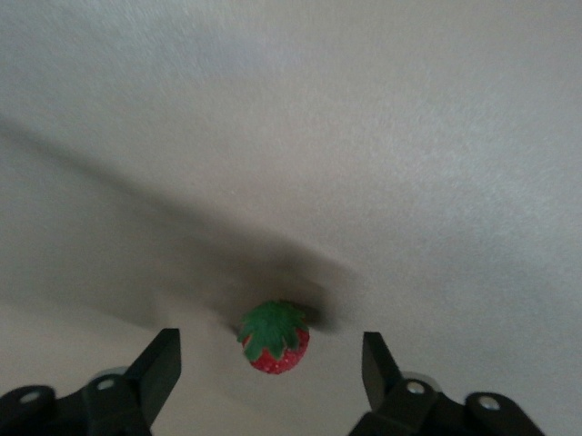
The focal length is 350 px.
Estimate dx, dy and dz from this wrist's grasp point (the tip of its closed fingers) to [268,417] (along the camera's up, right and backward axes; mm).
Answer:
(-39, -3, -18)

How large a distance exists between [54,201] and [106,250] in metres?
0.029

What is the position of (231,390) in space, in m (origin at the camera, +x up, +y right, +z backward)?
(-0.085, -0.031, -0.177)

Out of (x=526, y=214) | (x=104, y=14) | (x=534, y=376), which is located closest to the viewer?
(x=104, y=14)

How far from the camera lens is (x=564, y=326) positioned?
0.559ft

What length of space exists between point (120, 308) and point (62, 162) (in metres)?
0.069

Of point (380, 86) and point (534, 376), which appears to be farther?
point (534, 376)

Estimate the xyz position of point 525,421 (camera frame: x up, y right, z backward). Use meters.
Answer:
(-0.053, 0.061, -0.093)

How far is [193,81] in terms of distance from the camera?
0.449ft

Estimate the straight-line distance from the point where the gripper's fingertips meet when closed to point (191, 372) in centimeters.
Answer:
4.3

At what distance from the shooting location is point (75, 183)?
0.147 m

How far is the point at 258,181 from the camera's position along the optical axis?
14.8 centimetres

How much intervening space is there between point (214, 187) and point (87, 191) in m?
0.053

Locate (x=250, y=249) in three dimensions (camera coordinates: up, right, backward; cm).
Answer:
(-1.2, -1.9, -15.6)

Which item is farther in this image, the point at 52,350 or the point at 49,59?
the point at 52,350

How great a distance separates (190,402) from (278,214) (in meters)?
0.109

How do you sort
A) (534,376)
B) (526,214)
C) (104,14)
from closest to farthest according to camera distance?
(104,14) < (526,214) < (534,376)

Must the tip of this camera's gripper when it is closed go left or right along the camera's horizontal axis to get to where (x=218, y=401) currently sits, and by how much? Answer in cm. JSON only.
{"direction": "left", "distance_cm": 2.8}

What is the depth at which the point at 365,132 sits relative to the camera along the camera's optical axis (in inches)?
5.64

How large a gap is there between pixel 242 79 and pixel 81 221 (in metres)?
0.092

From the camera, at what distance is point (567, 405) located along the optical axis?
18.3 centimetres

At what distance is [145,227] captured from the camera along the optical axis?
15.3cm

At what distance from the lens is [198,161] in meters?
0.145

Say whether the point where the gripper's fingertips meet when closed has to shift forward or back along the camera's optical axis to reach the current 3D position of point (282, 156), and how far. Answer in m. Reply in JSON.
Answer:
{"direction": "back", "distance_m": 0.019}

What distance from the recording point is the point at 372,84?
0.138m

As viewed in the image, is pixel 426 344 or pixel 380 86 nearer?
pixel 380 86

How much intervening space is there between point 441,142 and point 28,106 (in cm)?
16.6
